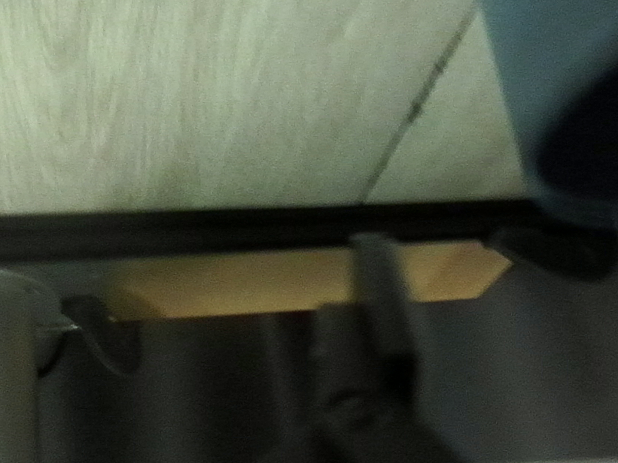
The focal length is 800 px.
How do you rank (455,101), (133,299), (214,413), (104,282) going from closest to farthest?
1. (455,101)
2. (104,282)
3. (133,299)
4. (214,413)

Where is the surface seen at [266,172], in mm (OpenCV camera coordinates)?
(-23, -31, 428)

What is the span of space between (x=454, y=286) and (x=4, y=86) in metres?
0.40

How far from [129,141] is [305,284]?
8.83 inches

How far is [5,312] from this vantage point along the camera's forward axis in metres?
0.45

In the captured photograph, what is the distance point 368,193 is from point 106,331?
0.20m

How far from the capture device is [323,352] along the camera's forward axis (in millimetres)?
119

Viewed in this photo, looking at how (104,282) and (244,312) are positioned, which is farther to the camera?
(244,312)

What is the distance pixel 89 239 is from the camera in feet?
1.43

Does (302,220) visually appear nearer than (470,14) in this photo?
No

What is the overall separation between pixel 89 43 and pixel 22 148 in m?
0.08

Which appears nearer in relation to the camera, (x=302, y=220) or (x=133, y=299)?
(x=302, y=220)

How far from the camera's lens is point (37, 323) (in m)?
0.47

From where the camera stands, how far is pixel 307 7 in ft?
1.05

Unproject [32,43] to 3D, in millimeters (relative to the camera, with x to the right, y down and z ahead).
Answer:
(-107, -73, 308)

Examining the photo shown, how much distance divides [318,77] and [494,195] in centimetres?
18.6

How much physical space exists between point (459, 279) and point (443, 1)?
31.8cm

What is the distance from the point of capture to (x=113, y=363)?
0.54 metres

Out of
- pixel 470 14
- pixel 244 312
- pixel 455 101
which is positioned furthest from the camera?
pixel 244 312

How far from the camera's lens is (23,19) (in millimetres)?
297

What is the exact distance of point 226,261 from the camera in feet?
1.68

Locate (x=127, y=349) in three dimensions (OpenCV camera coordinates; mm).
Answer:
(-129, 84, 559)

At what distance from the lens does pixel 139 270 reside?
1.643ft
